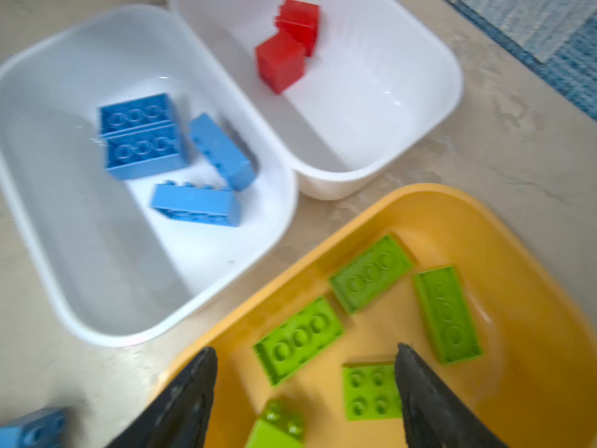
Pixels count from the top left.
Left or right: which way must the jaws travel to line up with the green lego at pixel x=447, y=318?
Right
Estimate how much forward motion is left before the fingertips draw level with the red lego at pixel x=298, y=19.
0.253 metres
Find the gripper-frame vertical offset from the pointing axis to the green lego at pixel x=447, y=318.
Down: 0.065 metres
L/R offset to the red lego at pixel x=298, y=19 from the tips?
Left: 0.004 metres
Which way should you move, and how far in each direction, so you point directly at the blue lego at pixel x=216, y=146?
Left: 0.073 metres, then up: 0.043 metres
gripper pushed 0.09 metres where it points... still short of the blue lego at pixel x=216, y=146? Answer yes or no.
Yes
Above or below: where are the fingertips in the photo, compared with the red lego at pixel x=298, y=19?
Below
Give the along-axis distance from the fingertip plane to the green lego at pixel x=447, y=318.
0.081 metres
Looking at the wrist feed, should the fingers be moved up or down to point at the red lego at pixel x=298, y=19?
Up
